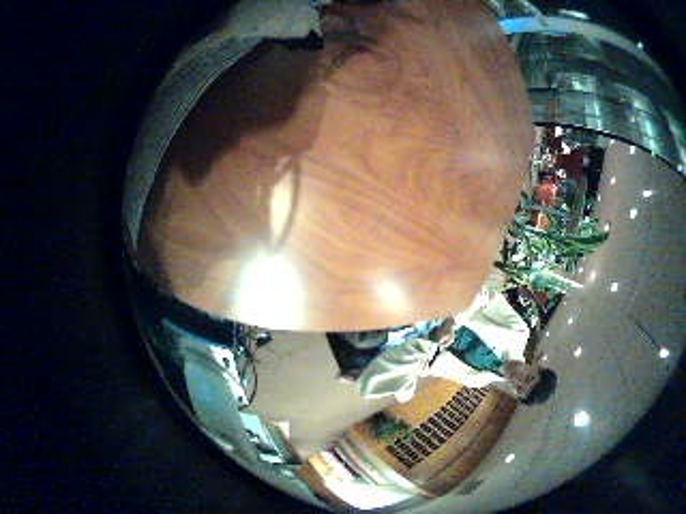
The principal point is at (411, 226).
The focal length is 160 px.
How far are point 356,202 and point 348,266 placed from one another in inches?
2.03

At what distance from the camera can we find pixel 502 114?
21.9 centimetres

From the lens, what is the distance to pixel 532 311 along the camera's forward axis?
13.960 ft

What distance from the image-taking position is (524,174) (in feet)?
1.253

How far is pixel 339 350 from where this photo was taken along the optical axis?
1.517ft

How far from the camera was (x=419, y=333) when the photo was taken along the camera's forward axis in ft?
1.629

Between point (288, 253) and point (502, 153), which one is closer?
point (288, 253)

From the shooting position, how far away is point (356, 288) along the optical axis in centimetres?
13.2

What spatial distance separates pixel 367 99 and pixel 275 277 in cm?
13.6

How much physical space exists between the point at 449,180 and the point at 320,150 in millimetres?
130

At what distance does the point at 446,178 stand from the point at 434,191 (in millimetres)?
24

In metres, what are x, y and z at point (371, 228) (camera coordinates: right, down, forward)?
(-0.032, 0.001, 0.126)

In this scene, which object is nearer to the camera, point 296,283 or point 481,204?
point 296,283

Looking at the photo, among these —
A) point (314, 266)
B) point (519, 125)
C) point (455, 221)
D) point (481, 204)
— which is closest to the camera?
point (314, 266)

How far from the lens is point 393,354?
431mm

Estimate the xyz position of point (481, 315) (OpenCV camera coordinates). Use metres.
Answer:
(0.345, 0.445, 0.695)

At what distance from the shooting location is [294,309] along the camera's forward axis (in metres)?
0.097

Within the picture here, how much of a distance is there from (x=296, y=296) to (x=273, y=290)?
0.018 meters

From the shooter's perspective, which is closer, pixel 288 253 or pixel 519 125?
pixel 288 253

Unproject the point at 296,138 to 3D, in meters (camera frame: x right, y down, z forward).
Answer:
(-0.066, -0.051, 0.073)

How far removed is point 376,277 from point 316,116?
0.134 metres

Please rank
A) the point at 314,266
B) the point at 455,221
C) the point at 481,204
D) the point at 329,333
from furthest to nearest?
the point at 329,333 > the point at 481,204 > the point at 455,221 > the point at 314,266

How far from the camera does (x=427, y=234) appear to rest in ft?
0.569
